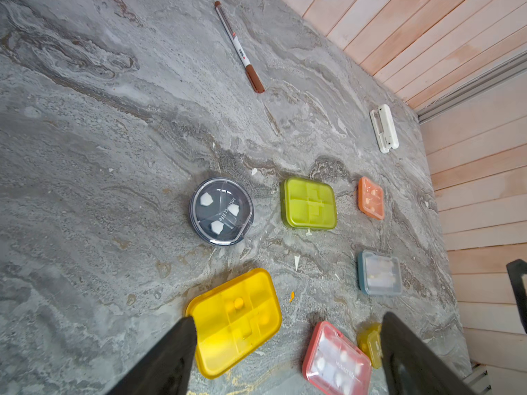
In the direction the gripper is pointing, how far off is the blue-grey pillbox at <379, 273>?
23.1 centimeters
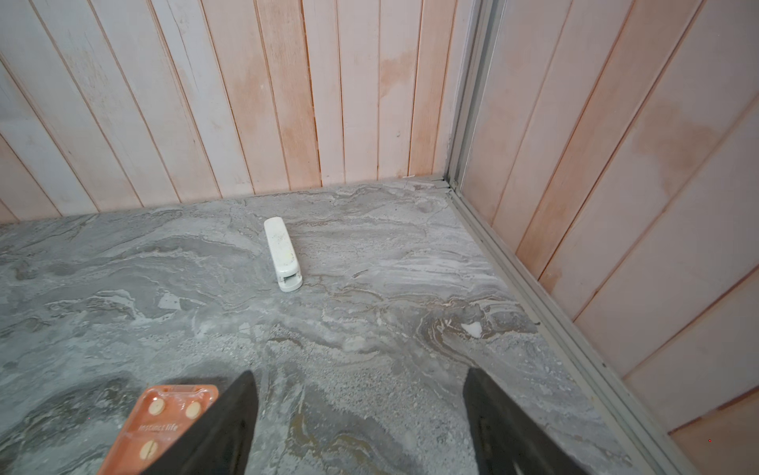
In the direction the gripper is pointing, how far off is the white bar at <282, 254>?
23.0 centimeters
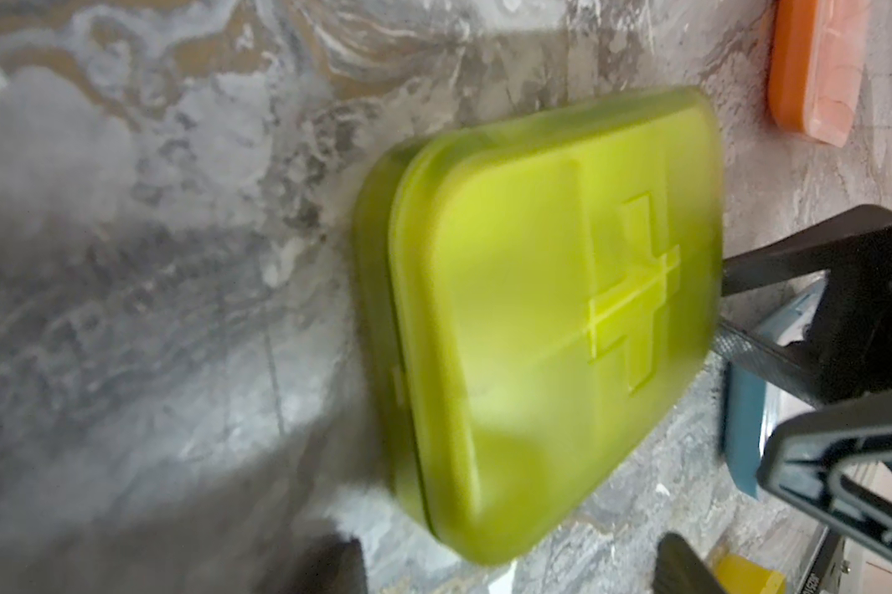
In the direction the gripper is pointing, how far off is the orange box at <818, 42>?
14.9 centimeters
